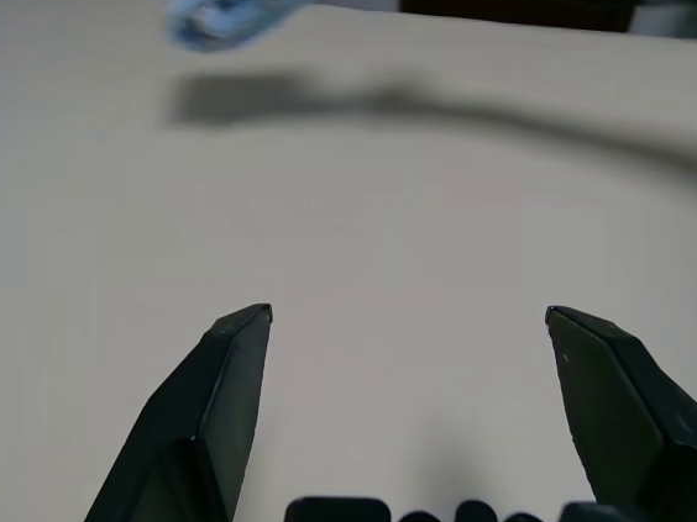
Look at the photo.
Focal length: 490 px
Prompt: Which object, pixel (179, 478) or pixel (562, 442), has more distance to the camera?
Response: pixel (562, 442)

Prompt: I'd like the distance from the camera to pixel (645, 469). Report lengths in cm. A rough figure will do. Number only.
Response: 7

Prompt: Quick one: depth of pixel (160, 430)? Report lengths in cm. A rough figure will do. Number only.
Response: 8

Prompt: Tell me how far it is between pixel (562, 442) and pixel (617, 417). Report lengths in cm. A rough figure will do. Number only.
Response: 11

